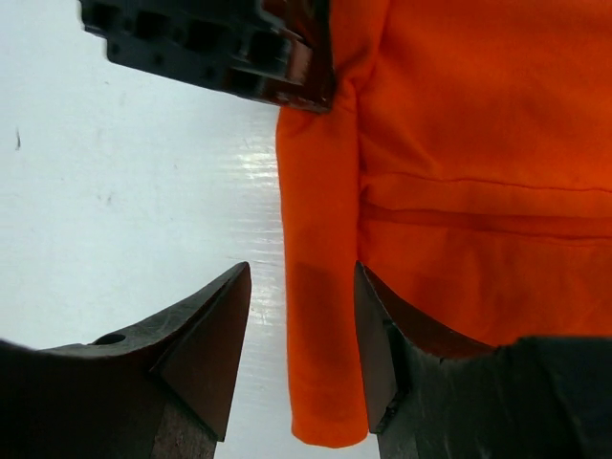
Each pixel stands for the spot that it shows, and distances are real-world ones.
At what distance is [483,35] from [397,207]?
8.8 centimetres

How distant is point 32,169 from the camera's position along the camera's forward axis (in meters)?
0.242

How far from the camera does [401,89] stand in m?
0.181

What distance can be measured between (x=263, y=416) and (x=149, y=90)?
20.1 centimetres

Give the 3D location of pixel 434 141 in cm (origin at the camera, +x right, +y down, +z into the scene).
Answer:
(5.7, -4.1, 17.8)

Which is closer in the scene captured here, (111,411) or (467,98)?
(111,411)

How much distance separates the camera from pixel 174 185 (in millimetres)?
219

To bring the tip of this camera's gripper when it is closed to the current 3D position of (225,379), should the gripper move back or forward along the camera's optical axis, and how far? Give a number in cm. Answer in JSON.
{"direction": "back", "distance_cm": 3.7}

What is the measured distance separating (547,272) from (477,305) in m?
0.035

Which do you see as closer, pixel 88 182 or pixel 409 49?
pixel 409 49

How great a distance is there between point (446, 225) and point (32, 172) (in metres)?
0.257

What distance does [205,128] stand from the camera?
0.212m

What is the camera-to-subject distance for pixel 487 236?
17.7 centimetres

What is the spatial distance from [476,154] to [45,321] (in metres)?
0.283

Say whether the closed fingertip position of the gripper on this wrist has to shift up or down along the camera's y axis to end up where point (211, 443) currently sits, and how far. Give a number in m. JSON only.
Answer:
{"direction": "down", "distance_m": 0.038}

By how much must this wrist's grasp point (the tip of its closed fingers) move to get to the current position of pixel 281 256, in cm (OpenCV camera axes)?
(-1.2, -0.2, 5.8)

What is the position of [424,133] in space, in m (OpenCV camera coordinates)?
(0.053, -0.045, 0.179)

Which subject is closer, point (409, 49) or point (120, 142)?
point (409, 49)

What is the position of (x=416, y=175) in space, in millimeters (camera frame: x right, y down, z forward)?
(49, -25, 178)

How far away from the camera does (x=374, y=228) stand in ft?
0.622

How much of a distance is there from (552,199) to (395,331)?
126mm

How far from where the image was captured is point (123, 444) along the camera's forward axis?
0.060 metres

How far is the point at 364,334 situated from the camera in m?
0.114

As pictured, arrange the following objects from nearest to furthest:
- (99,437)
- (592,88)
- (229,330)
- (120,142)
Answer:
(99,437), (229,330), (592,88), (120,142)

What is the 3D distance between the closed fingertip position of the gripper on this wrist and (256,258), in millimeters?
67

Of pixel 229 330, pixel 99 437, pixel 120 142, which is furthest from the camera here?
pixel 120 142

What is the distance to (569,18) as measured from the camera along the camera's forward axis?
160 millimetres
